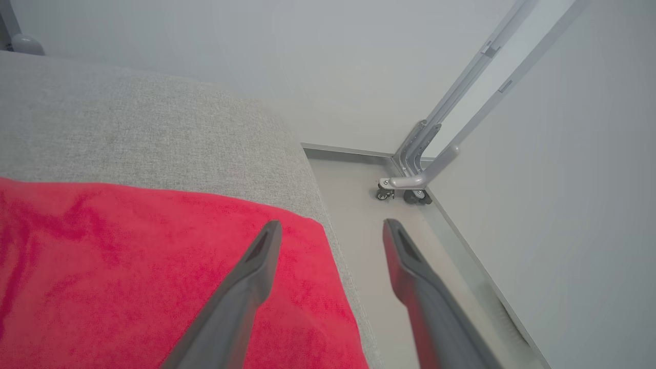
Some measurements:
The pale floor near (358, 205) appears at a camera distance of 0.775 m.
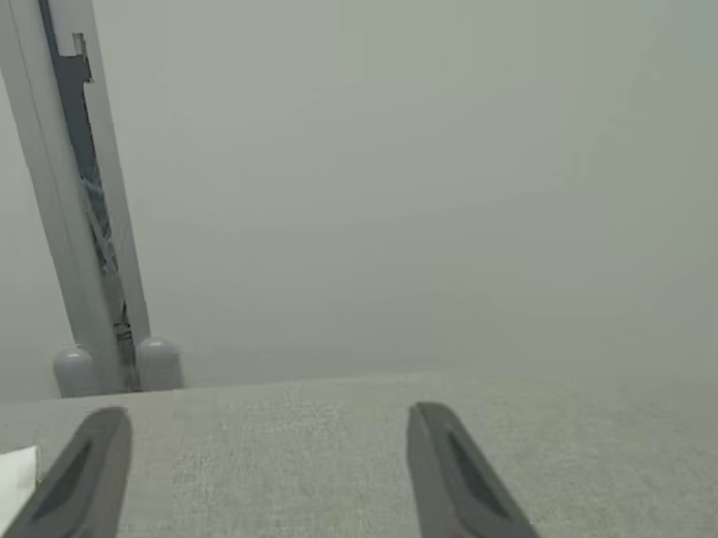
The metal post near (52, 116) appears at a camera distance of 0.529 m.
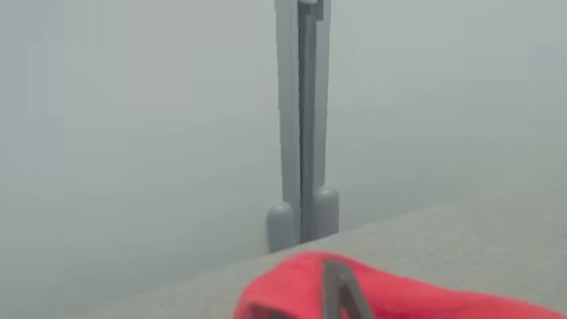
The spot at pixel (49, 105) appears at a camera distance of 0.518 m.
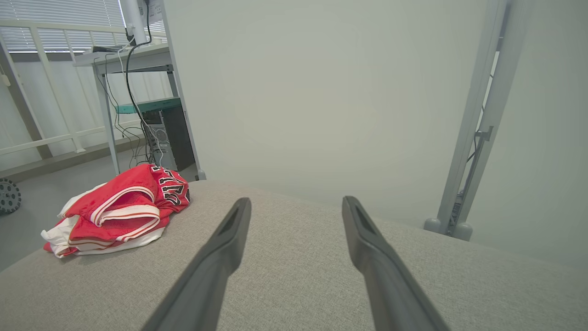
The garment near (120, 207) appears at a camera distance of 0.363 m.
